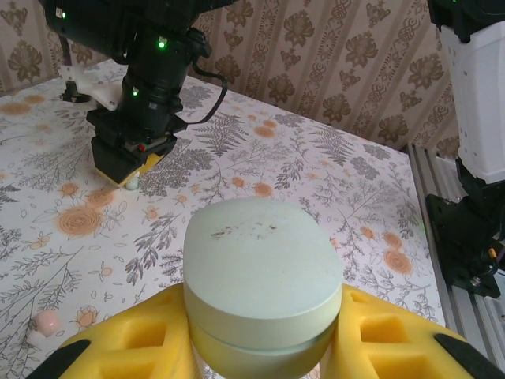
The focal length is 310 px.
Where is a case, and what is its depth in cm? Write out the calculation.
Location: (261, 264)
Endpoints: (184, 288), (341, 288)
Span in pixels = 341 - 184 = 157 px
Physical span ≈ 3.4 cm
Depth = focal length * physical span / span in pixels = 310 * 3.4 / 157 = 6.7 cm
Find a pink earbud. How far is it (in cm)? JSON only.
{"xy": [46, 322], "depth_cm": 24.6}
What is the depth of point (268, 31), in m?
0.681
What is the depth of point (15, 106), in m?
0.475
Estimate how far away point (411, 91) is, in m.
0.662
